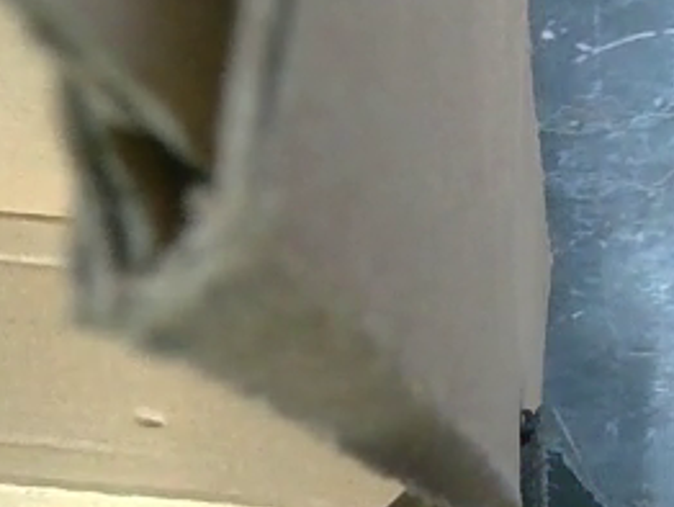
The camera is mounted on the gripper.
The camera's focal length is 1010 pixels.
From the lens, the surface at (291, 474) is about 207 millimetres away.
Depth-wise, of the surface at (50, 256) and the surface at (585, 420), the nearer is the surface at (50, 256).
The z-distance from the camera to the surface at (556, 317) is 296 millimetres.
